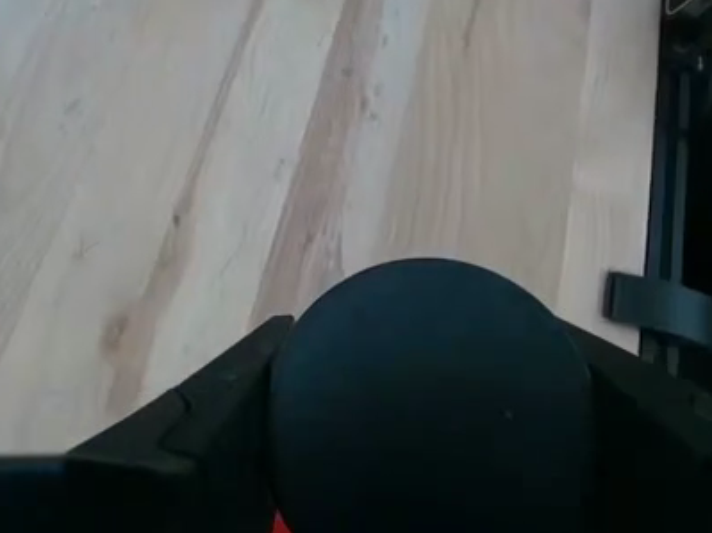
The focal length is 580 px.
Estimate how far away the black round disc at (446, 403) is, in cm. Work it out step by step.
Real span ~ 4.1 cm
Endpoints: (272, 403), (591, 403)
Span in the image = 591 - 272 = 319 px
Distance = focal length * real span / span in the image = 580 * 4.1 / 319 = 7.5 cm
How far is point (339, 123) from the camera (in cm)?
29.3
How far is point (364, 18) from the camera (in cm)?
31.6
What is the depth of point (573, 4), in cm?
34.6
